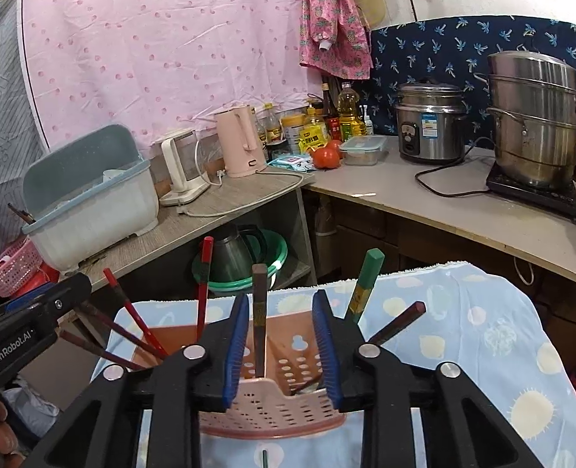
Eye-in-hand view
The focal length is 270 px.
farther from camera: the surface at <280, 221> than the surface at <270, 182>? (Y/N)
Y
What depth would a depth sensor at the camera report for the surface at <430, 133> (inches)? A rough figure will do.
Looking through the camera, the surface at <430, 133> is about 28 inches away.
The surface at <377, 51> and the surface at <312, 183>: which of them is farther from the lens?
Between the surface at <312, 183> and the surface at <377, 51>, the one that lies farther from the camera is the surface at <377, 51>.
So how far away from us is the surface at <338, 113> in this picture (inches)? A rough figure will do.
The depth of the surface at <338, 113> is 40 inches.
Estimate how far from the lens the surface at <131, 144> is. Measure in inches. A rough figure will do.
In camera coordinates, the surface at <131, 144> has a depth of 27 inches.
